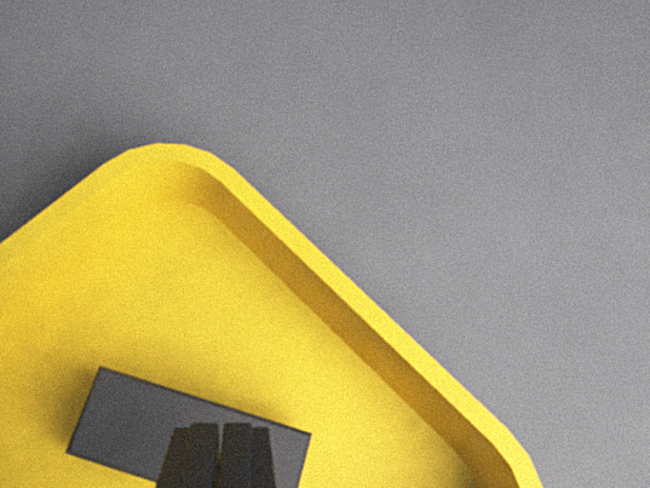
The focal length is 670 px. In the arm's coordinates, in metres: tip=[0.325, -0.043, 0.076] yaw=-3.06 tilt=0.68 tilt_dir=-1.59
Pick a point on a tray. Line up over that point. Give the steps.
Tray: at (189, 321)
Spot straight below the gripper: (220, 467)
Gap right in the image ≈ -0.011 m
Gap up in the image ≈ 0.046 m
Image right, in the arm's axes = (cos(yaw), sin(yaw)) = (cos(-3.06), sin(-3.06)) = (-0.997, -0.082)
Image up, in the arm's axes = (-sin(yaw), cos(yaw)) = (0.082, -0.997)
Move = gap right · image right + gap up · image up = -0.011 · (-0.997, -0.082) + 0.046 · (0.082, -0.997) = (0.015, -0.045) m
Target = tip + move = (0.325, -0.043) + (0.015, -0.045) = (0.340, -0.088) m
Distance to move = √(0.015² + (-0.045)²) = 0.047 m
Lined up already (within 0.02 m)? 0.047 ≥ 0.02, so no
